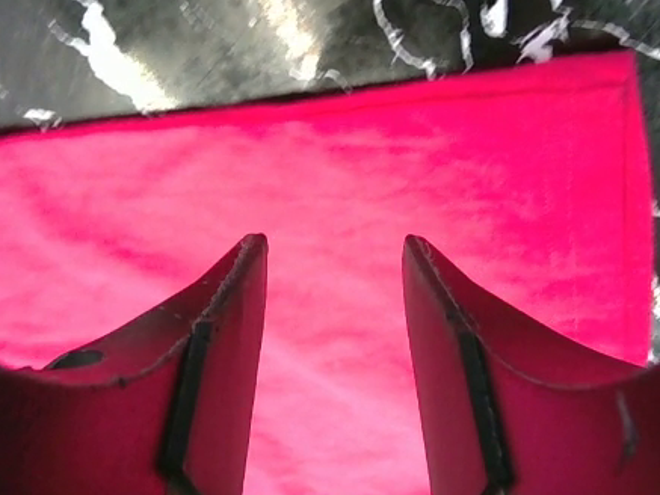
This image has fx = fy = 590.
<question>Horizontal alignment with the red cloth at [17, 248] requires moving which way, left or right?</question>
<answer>From what I can see, left.</answer>
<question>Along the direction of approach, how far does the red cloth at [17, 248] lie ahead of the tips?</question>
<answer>Around 4.6 cm forward.</answer>
